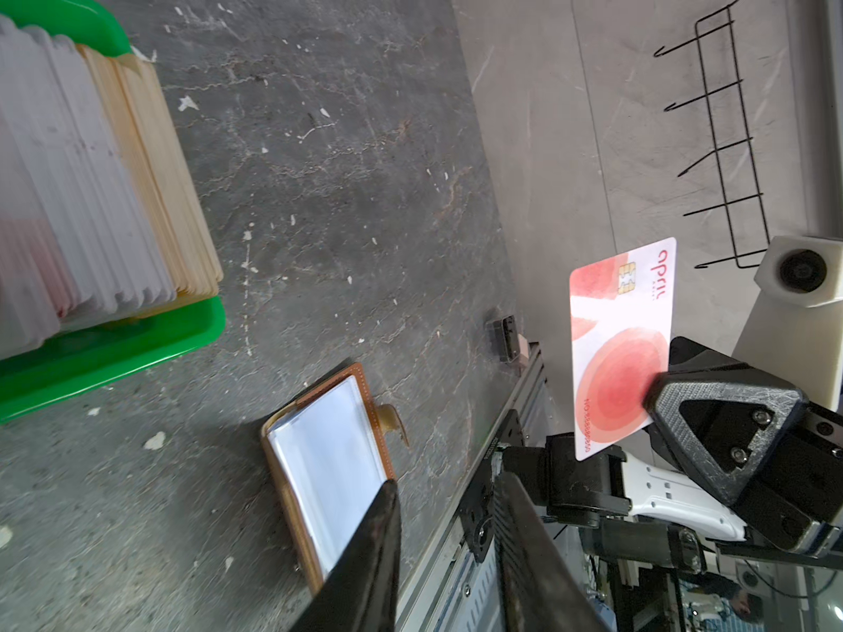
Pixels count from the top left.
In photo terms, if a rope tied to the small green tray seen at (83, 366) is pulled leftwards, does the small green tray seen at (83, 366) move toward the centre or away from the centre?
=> away from the centre
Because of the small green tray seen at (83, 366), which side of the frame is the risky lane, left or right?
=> left
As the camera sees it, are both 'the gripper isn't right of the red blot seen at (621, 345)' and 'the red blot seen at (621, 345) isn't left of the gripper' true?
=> yes
